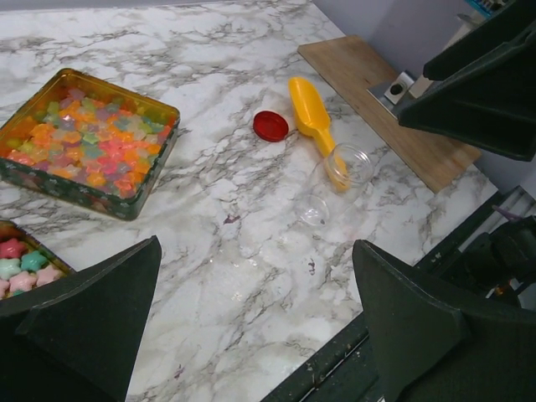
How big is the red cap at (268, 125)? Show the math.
Physical size: about 6.4 cm
Edges: (254, 118), (286, 134)
Size in the image = sqrt((286 - 254)^2 + (134 - 118)^2) = 36 px
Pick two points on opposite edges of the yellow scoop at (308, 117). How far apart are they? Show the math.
Physical size: about 6.1 cm
Edges: (295, 122), (326, 112)
Size in the image = sqrt((326 - 295)^2 + (122 - 112)^2) = 33 px
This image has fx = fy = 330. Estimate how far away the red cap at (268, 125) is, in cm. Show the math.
Distance from the camera = focal length * physical size / size in the image = 330 * 6.4 / 36 = 58.7 cm
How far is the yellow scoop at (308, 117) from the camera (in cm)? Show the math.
Distance from the camera = focal length * physical size / size in the image = 330 * 6.1 / 33 = 61.0 cm
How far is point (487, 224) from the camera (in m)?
0.652
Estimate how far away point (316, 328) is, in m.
0.427
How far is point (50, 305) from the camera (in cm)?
7.5
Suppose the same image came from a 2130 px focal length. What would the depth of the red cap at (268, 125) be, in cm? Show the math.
Distance from the camera = focal length * physical size / size in the image = 2130 * 6.4 / 36 = 378.7 cm
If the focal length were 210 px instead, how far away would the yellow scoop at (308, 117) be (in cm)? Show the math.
Distance from the camera = focal length * physical size / size in the image = 210 * 6.1 / 33 = 38.8 cm
